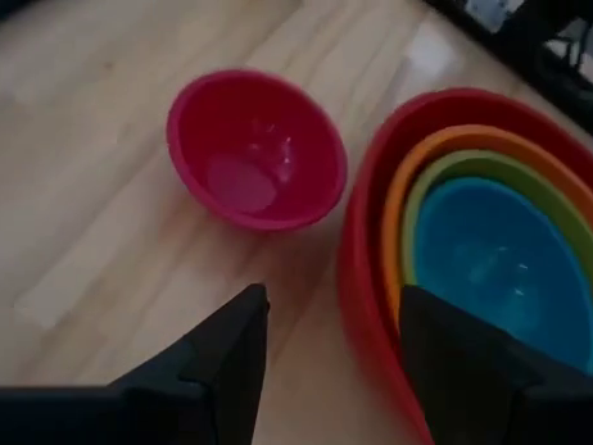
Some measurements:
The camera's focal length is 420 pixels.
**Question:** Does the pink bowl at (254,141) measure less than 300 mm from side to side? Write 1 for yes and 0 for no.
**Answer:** 1

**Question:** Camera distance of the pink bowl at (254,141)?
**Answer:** 307 mm

